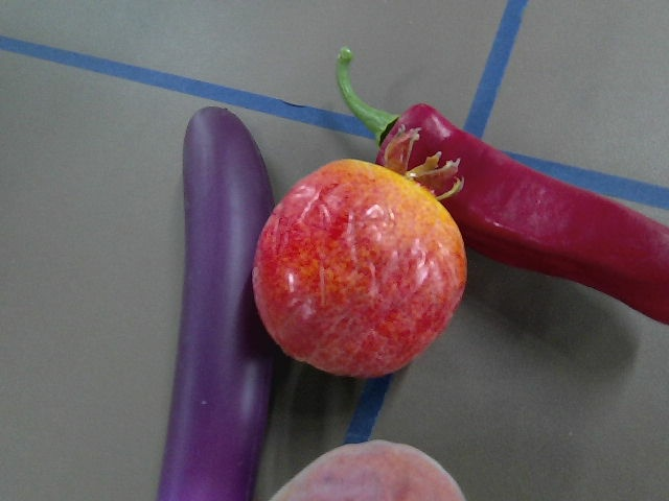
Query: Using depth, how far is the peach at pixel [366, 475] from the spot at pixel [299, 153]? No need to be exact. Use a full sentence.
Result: The real-world distance between the peach at pixel [366, 475] and the spot at pixel [299, 153] is approximately 16 centimetres.
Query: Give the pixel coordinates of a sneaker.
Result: There isn't a sneaker in this view.
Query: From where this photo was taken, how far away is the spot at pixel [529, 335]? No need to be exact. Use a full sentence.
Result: The distance from the camera to the spot at pixel [529, 335] comes out to 20 centimetres.
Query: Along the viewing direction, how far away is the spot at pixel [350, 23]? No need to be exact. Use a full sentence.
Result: In this image, the depth of the spot at pixel [350, 23] is roughly 27 centimetres.
